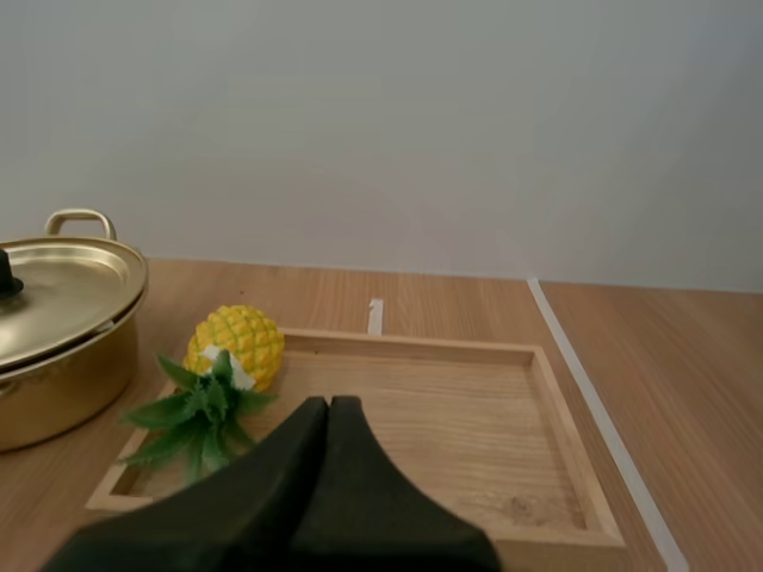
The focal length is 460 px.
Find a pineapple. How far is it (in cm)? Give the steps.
Location: (240, 343)
Edges: (195, 330), (282, 357)
Span in the image = sqrt((282 - 195)**2 + (357 - 330)**2) = 91 px
Physical span ~ 5.6 cm
Distance from the camera = focal length * physical span / span in the image = 460 * 5.6 / 91 = 28.3 cm
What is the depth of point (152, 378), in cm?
33.4
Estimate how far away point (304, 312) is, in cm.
42.1
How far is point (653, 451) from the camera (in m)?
0.299
